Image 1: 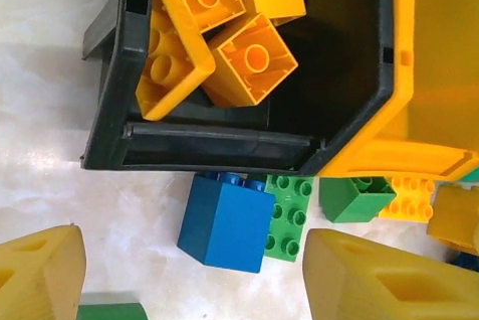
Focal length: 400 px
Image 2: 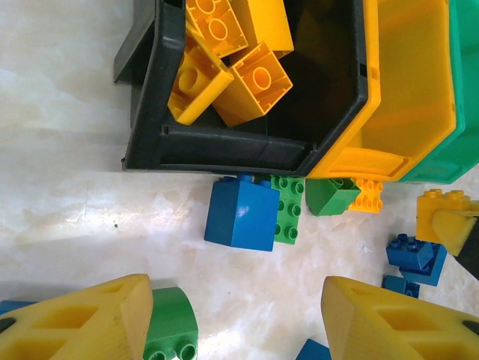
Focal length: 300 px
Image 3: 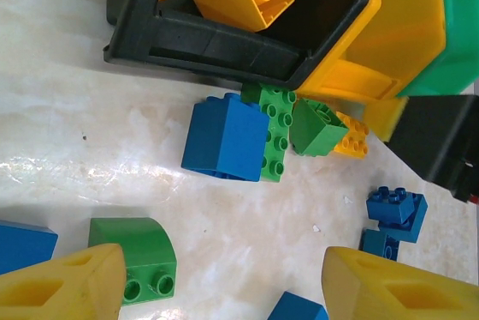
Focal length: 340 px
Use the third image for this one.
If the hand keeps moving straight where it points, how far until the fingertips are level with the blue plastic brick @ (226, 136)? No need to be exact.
9 cm.
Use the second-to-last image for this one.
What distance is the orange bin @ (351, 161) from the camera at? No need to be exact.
22 cm.
